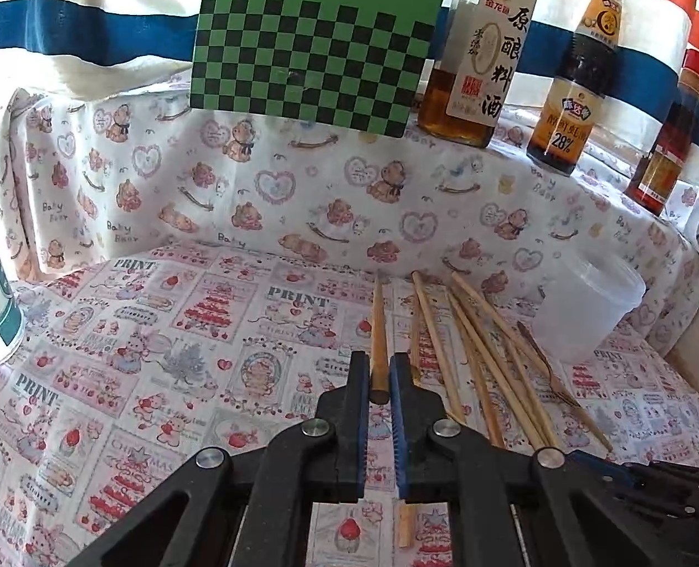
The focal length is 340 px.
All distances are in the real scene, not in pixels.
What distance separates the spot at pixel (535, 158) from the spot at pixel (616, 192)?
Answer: Roughly 132 mm in a straight line.
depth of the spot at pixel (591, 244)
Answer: 308 mm from the camera.
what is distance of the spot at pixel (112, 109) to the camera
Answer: The camera is 237 mm from the spot at pixel (112, 109).
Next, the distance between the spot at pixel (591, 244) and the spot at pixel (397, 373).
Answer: 331 mm or so.
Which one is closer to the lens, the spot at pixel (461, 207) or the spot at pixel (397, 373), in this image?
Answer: Looks like the spot at pixel (397, 373).
